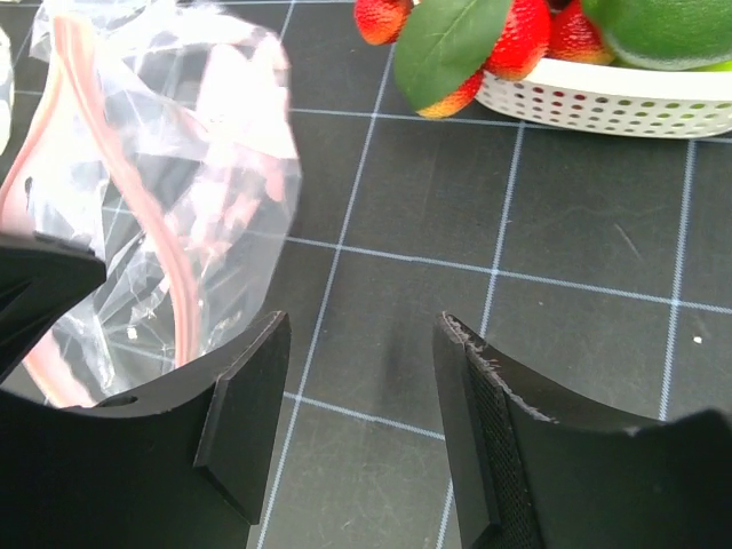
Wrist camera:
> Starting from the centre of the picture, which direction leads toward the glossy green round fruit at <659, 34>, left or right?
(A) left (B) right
(B)
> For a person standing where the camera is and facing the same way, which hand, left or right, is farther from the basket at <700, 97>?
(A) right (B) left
(B)
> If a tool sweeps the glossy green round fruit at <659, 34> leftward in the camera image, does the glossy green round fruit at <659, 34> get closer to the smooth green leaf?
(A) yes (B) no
(A)
